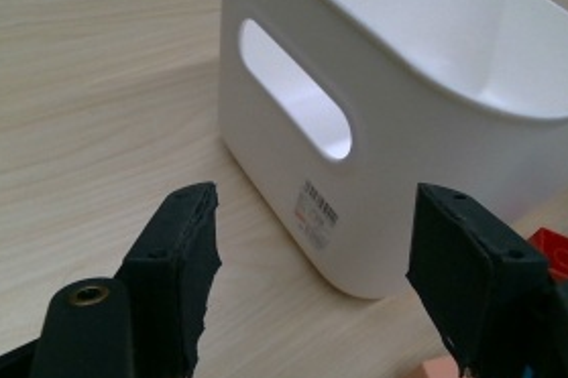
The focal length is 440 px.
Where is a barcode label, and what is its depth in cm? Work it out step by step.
Position in the image: (316, 214)
Opposite edges: (298, 196), (328, 234)
Size in the image = sqrt((328 - 298)**2 + (234 - 196)**2) = 48 px
Actual size ~ 2.5 cm
Distance = focal length * actual size / size in the image = 440 * 2.5 / 48 = 22.9 cm
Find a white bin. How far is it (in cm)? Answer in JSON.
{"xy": [414, 74], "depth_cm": 13.3}
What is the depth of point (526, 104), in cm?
35.9
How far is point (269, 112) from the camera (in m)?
0.22
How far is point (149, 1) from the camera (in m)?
0.40
